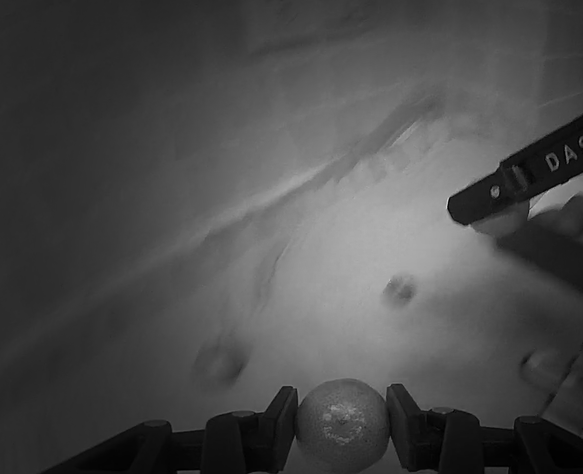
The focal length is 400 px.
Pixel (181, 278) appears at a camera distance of 45.1 cm.
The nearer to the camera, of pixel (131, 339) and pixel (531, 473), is pixel (531, 473).
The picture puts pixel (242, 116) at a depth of 46.7 cm.
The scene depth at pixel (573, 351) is 28.5 cm.
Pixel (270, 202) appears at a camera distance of 52.3 cm.
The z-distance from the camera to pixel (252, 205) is 51.8 cm.
